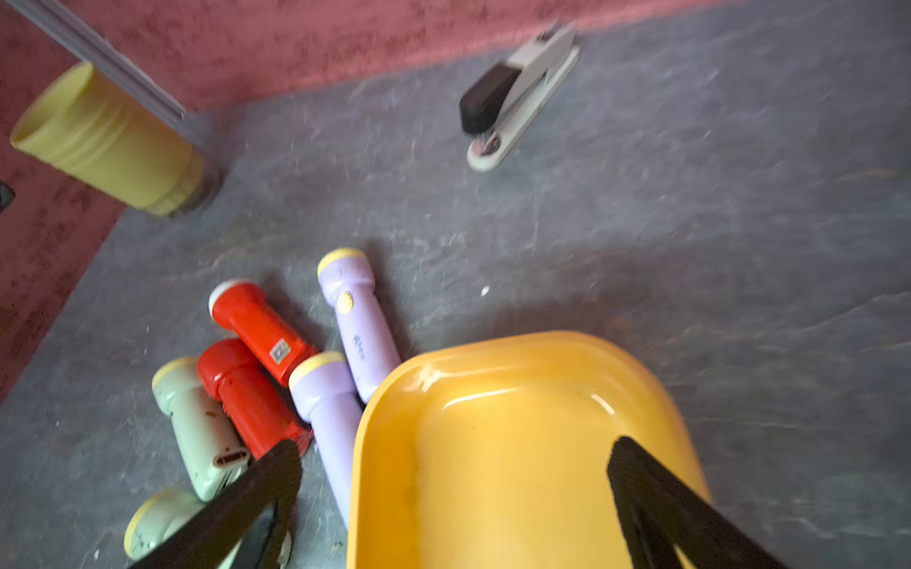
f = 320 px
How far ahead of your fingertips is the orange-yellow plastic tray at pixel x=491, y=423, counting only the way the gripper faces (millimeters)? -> 76
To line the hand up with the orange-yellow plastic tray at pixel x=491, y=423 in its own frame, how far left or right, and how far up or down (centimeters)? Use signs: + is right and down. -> [2.5, 7.4]
